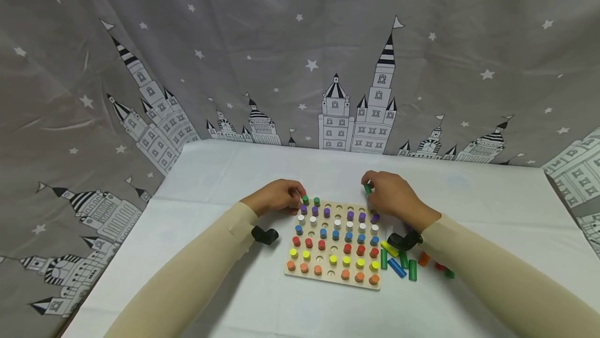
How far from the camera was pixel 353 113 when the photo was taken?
1.856ft

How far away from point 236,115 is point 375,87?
0.371 meters

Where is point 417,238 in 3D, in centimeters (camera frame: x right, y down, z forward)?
(18.9, 13.6, 39.8)

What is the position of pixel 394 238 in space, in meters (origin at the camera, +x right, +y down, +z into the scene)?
(0.162, 0.147, 0.432)

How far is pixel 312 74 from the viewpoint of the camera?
19.62 inches

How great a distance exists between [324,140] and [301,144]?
2.87 inches

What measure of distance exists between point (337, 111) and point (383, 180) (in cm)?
23.5

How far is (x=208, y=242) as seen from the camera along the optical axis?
14.20 inches

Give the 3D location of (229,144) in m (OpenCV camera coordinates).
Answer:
(-0.256, -0.088, 0.718)

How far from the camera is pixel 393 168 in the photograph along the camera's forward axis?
2.036ft

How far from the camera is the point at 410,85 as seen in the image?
1.595 ft

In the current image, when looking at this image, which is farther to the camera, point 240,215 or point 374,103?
point 374,103

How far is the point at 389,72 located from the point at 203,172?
0.548 m

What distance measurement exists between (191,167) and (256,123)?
238 millimetres

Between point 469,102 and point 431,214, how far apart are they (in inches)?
11.41

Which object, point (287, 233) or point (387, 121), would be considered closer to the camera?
point (287, 233)

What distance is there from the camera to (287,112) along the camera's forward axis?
23.19 inches

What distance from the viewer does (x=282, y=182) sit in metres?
0.505

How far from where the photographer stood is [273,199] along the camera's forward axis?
0.458 m

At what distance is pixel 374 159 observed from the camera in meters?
0.653

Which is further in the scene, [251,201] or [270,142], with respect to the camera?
[270,142]

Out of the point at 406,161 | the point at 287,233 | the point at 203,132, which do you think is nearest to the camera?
the point at 287,233

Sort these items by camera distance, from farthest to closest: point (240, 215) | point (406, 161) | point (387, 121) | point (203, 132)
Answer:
point (203, 132) > point (406, 161) > point (387, 121) > point (240, 215)
